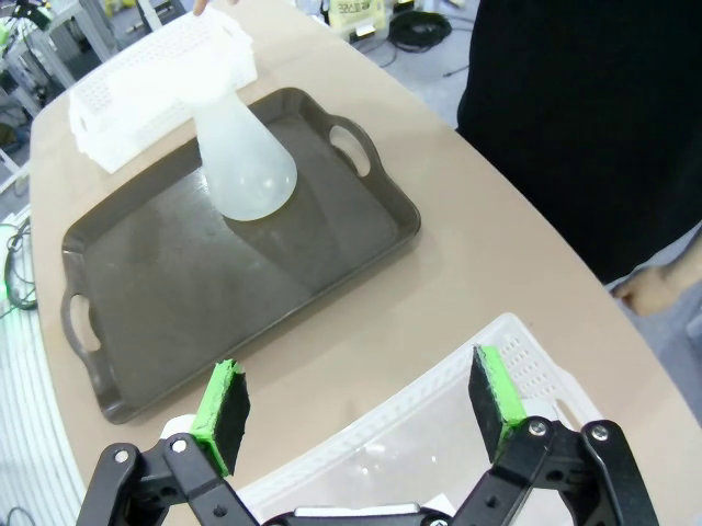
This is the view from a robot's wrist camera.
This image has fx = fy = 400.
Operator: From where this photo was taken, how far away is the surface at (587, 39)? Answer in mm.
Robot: 280 mm.
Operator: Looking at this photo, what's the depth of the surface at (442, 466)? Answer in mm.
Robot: 313 mm.
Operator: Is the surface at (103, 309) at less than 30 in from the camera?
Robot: Yes.
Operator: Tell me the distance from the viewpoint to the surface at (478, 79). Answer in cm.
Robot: 44.7 cm.
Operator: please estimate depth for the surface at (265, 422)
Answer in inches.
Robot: 13.6 in.
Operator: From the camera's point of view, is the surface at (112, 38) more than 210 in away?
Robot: No.
